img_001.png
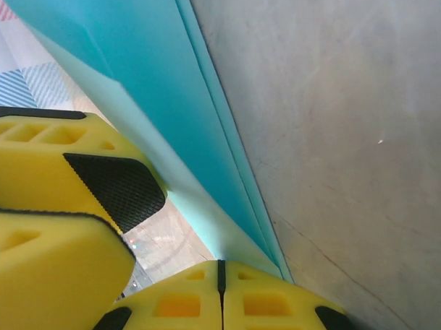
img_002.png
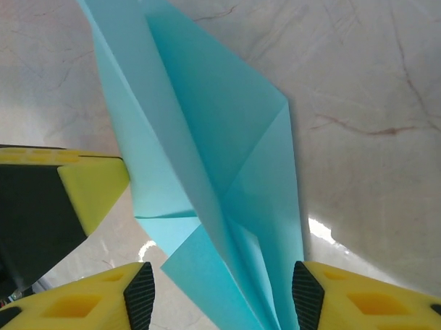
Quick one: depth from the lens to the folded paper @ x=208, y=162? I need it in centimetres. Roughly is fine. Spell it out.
Thirteen centimetres
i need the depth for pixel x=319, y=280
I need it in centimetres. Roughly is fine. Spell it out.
Seven centimetres
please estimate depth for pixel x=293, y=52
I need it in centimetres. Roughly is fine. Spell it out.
Ten centimetres
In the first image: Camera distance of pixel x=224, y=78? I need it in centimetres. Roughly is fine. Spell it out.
Six centimetres
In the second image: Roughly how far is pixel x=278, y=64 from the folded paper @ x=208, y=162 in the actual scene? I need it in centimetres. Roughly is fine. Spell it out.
Five centimetres
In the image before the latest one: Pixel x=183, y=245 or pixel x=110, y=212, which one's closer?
Pixel x=110, y=212
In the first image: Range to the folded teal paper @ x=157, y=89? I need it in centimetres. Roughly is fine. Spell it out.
Seven centimetres
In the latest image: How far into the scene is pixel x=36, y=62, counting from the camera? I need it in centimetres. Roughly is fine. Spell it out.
Twenty-one centimetres
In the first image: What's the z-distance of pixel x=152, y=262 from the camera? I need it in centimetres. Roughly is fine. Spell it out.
Twenty-three centimetres
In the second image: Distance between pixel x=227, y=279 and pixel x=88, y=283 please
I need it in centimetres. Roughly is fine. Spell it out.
Eight centimetres
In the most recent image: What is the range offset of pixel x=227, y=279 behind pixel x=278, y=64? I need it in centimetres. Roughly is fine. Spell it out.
Three centimetres
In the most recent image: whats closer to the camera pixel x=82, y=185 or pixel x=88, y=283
Pixel x=88, y=283
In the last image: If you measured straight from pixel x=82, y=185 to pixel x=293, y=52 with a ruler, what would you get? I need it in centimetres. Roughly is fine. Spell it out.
Ten centimetres
